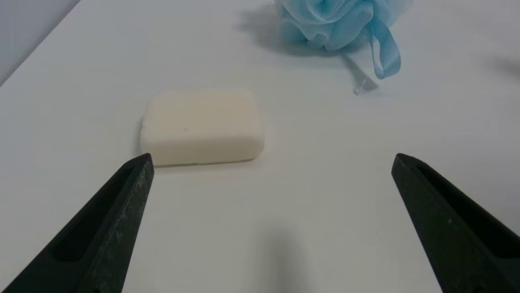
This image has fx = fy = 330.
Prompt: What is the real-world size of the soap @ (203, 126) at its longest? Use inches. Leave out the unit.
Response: 3.3

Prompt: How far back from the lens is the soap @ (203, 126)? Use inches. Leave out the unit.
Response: 8.9

